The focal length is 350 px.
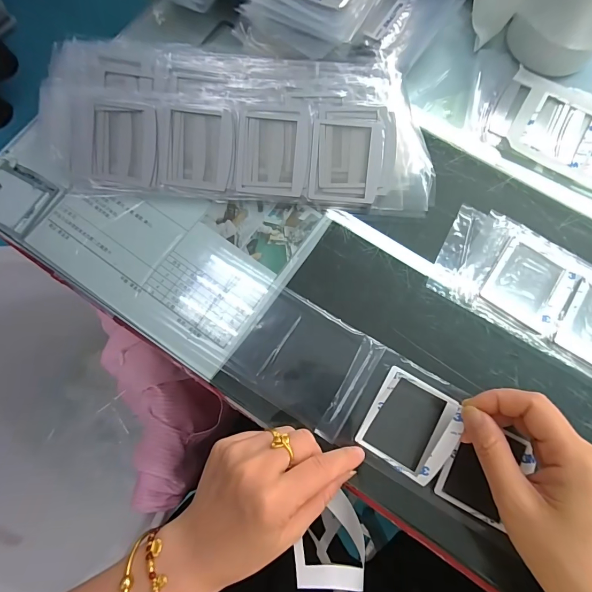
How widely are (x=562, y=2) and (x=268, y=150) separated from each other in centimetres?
28.0

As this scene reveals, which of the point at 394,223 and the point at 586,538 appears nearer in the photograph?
the point at 586,538

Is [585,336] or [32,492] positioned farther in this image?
[32,492]

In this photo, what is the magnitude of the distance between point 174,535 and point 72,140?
33.6 cm

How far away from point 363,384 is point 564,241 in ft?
0.713

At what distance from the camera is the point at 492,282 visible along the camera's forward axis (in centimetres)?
29.1

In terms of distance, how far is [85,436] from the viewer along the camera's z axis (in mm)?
812

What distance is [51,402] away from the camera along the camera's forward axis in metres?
0.777

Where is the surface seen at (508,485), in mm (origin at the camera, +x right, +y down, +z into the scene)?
(126, 113, 204)

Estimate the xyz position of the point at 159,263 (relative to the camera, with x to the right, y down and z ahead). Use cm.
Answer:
(-12.0, -2.9, 30.7)

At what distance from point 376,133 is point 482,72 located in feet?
0.480

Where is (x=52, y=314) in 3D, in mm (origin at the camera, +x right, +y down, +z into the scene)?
(-530, 40, 760)

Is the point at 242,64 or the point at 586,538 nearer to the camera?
the point at 586,538

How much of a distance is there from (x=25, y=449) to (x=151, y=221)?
0.695 metres

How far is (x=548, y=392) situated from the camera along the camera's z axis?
27.1 cm

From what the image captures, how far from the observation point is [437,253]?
0.995 ft

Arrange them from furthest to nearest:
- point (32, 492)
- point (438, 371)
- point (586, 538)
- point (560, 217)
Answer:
1. point (32, 492)
2. point (560, 217)
3. point (438, 371)
4. point (586, 538)

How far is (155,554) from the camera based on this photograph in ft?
0.738

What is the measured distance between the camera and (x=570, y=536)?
0.597ft

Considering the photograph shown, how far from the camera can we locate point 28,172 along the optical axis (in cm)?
33.5

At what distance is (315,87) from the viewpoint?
308mm

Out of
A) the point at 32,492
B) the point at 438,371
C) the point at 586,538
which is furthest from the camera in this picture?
the point at 32,492

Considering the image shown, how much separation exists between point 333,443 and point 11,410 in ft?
2.488
